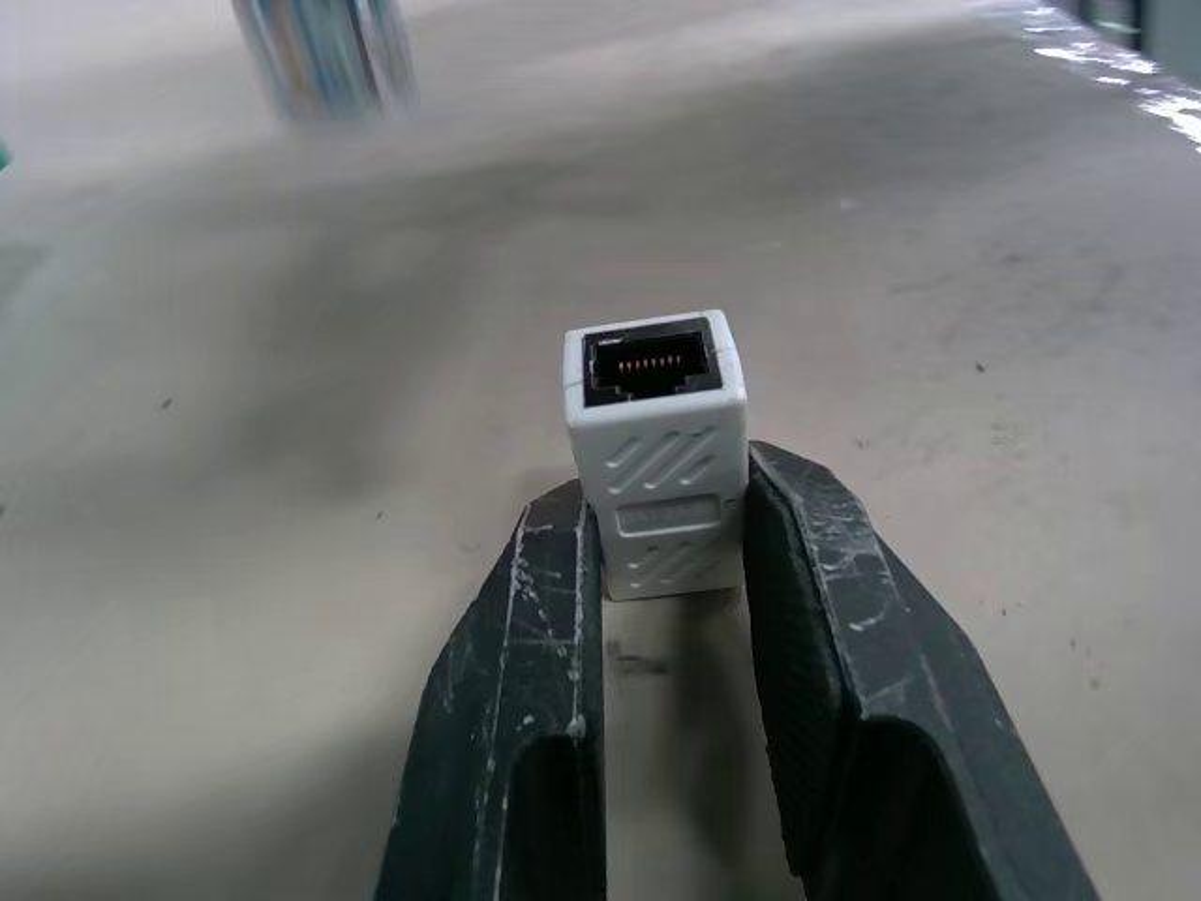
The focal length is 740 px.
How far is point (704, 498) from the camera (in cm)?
8.9
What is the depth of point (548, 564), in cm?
7.5
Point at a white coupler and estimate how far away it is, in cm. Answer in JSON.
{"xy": [655, 442], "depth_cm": 8.4}
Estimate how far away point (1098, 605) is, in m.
0.092
